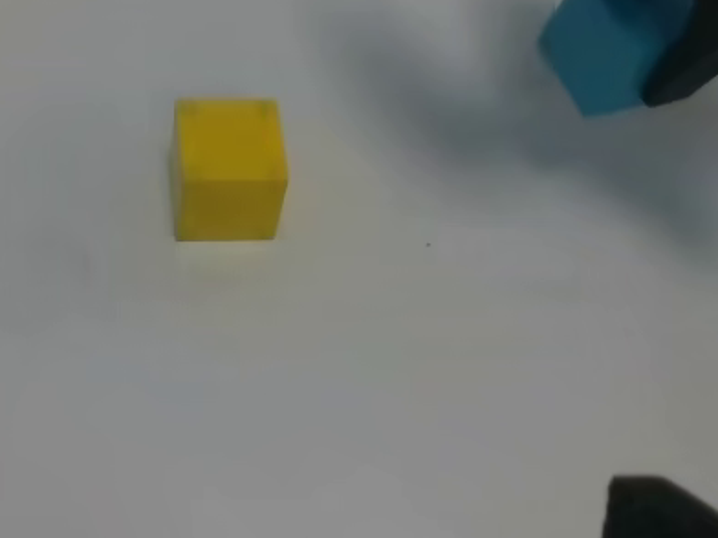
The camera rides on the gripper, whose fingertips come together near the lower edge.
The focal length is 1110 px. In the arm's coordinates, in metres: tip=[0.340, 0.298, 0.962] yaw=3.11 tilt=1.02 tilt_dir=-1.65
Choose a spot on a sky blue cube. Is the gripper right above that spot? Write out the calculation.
Sky blue cube: at (625, 11)
Spot straight below the gripper: below the image
Error right in the image ≈ 0.159 m
Error up in the image ≈ 0.251 m
Image right, in the arm's axes = (cos(yaw), sin(yaw)) = (cos(3.11), sin(3.11)) = (-1.000, 0.032)
Image up, in the arm's axes = (-sin(yaw), cos(yaw)) = (-0.032, -1.000)
Move = error right * image right + error up * image up = 0.159 * (-1.000, 0.032) + 0.251 * (-0.032, -1.000) = (-0.167, -0.246) m
New position = tip + move = (0.340, 0.298) + (-0.167, -0.246) = (0.173, 0.052) m
Length of the move = sqrt((-0.167)^2 + (-0.246)^2) = 0.297 m
Lined up (within 0.02 m)? 0.297 >= 0.02, so no
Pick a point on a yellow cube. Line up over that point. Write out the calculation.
Yellow cube: at (229, 171)
Spot straight below the gripper: below the image
Error right in the image ≈ 0.020 m
Error up in the image ≈ 0.212 m
Image right, in the arm's axes = (cos(yaw), sin(yaw)) = (cos(3.11), sin(3.11)) = (-1.000, 0.032)
Image up, in the arm's axes = (-sin(yaw), cos(yaw)) = (-0.032, -1.000)
Move = error right * image right + error up * image up = 0.020 * (-1.000, 0.032) + 0.212 * (-0.032, -1.000) = (-0.027, -0.211) m
New position = tip + move = (0.340, 0.298) + (-0.027, -0.211) = (0.313, 0.087) m
Length of the move = sqrt((-0.027)^2 + (-0.211)^2) = 0.213 m
Lined up to begin with (within 0.02 m)? 0.213 >= 0.02, so no
